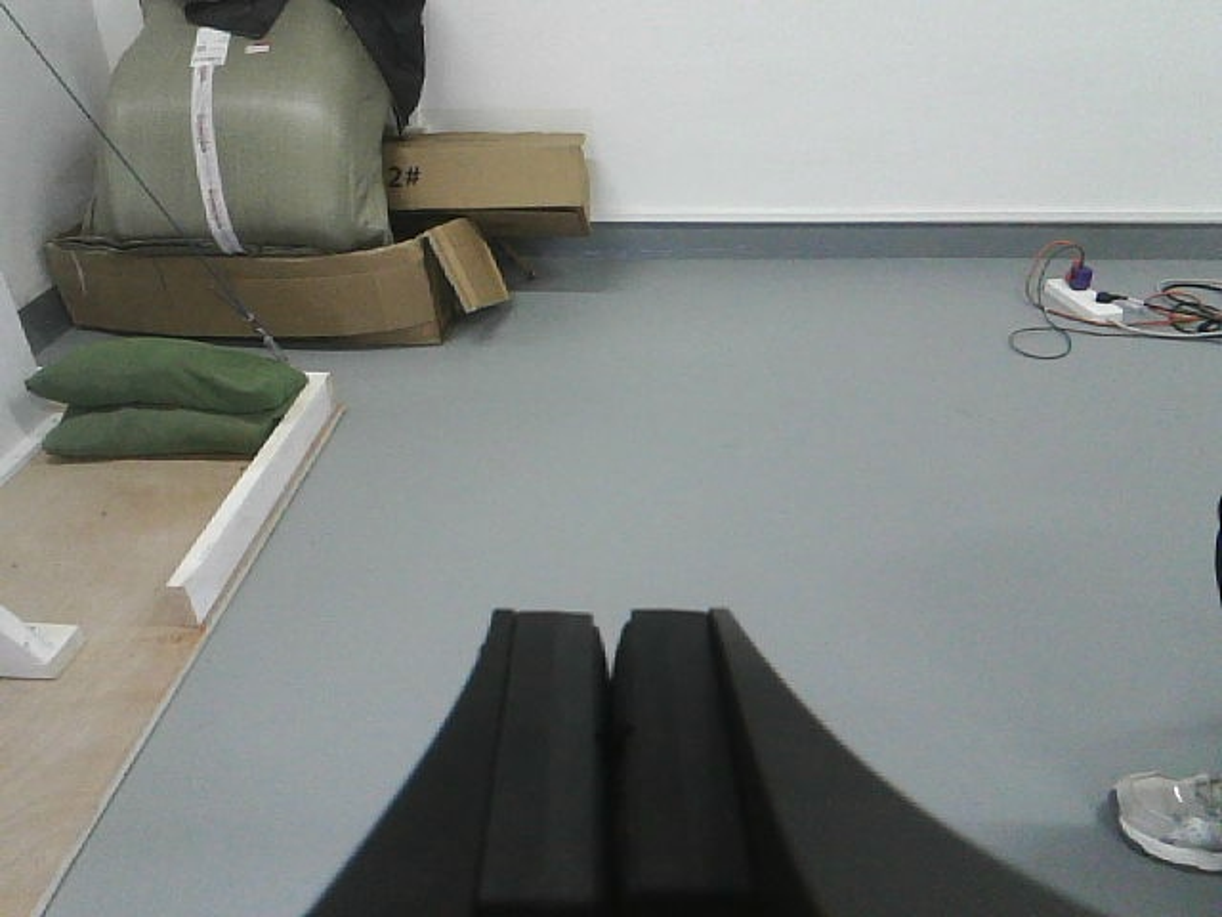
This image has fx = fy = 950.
From the viewpoint of the camera, is the cardboard box located at (396,295) to the right or left of the green sack located at (125,371)?
right

With an aperture of 7 centimetres, is the gripper too narrow for the green sack located at (125,371)? Yes or no?
Yes.

